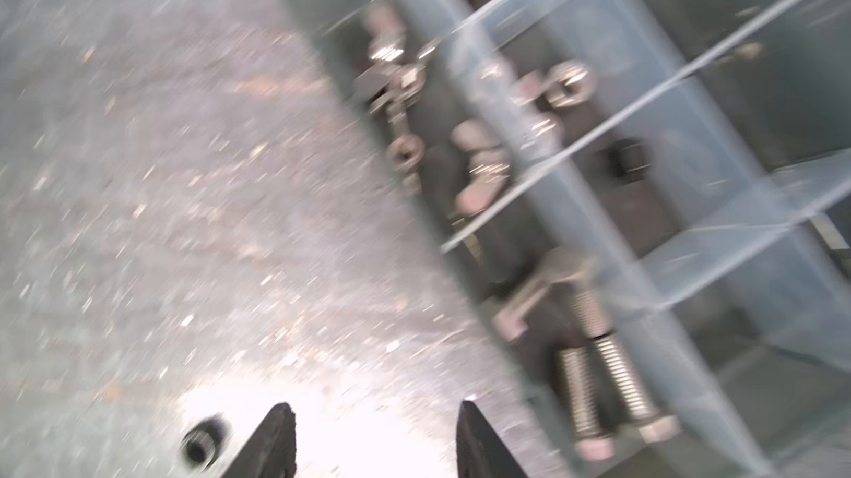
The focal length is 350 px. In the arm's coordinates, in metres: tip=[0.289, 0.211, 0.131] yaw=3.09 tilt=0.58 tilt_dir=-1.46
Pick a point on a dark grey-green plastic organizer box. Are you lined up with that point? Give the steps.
Dark grey-green plastic organizer box: at (727, 42)
Going straight down, the gripper lands at: (393, 339)
Gap right in the image ≈ 0.148 m
Gap up in the image ≈ 0.132 m
Image right, in the arm's axes = (cos(yaw), sin(yaw)) = (cos(3.09), sin(3.09)) = (-0.999, 0.052)
Image up, in the arm's axes = (-sin(yaw), cos(yaw)) = (-0.052, -0.999)
Move = gap right × image right + gap up × image up = 0.148 × (-0.999, 0.052) + 0.132 × (-0.052, -0.999) = (-0.155, -0.124) m
Target = tip + move = (0.289, 0.211) + (-0.155, -0.124) = (0.134, 0.087) m
Distance to move = √((-0.155)² + (-0.124)²) = 0.198 m
Lined up (within 0.02 m)? 0.198 ≥ 0.02, so no
